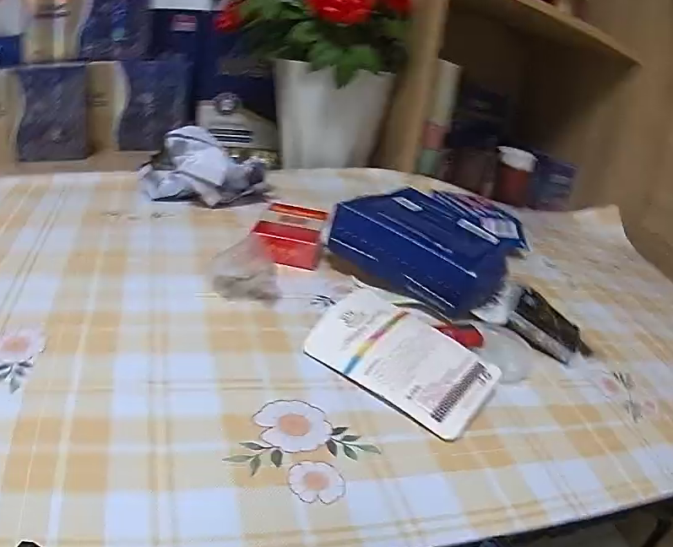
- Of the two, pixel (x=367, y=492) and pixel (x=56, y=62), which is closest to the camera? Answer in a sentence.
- Pixel (x=367, y=492) is closest.
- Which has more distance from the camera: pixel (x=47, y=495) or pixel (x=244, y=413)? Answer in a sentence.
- That's pixel (x=244, y=413).
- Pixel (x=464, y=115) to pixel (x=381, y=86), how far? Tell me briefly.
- Roughly 38.4 cm in a straight line.
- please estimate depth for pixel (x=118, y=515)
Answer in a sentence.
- Its depth is about 17.9 cm.
